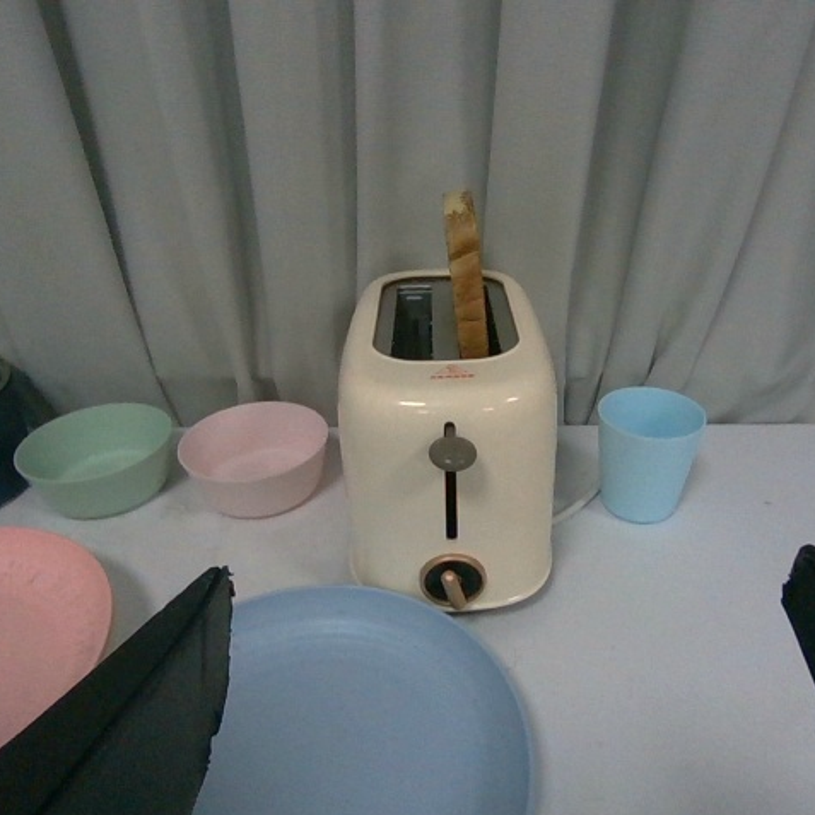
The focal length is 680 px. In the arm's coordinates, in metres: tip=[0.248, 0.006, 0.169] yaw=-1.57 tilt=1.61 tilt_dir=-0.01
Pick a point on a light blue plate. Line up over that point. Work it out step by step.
Light blue plate: pixel (369, 709)
Going straight down, the gripper lands: below the picture
Gap right in the picture ≈ -0.046 m
Gap up in the picture ≈ 0.179 m
Picture right, in the arm's axes = (cos(yaw), sin(yaw)) = (cos(-1.57), sin(-1.57)) = (0.001, -1.000)
Picture up, in the arm's axes = (-sin(yaw), cos(yaw)) = (1.000, 0.001)
Move = gap right × picture right + gap up × picture up = -0.046 × (0.001, -1.000) + 0.179 × (1.000, 0.001) = (0.179, 0.046) m
Target = tip + move = (0.248, 0.006) + (0.179, 0.046) = (0.427, 0.052) m
Length of the move = √(0.179² + 0.046²) = 0.185 m
Lined up to begin with (within 0.02 m)? 0.185 ≥ 0.02, so no
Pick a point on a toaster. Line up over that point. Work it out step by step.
Toaster: pixel (450, 436)
Going straight down, the gripper lands: below the picture
Gap right in the picture ≈ 0.002 m
Gap up in the picture ≈ 0.232 m
Picture right, in the arm's axes = (cos(yaw), sin(yaw)) = (cos(-1.57), sin(-1.57)) = (0.001, -1.000)
Picture up, in the arm's axes = (-sin(yaw), cos(yaw)) = (1.000, 0.001)
Move = gap right × picture right + gap up × picture up = 0.002 × (0.001, -1.000) + 0.232 × (1.000, 0.001) = (0.232, -0.002) m
Target = tip + move = (0.248, 0.006) + (0.232, -0.002) = (0.480, 0.004) m
Length of the move = √(0.232² + (-0.002)²) = 0.232 m
Lined up to begin with (within 0.02 m)? 0.232 ≥ 0.02, so no
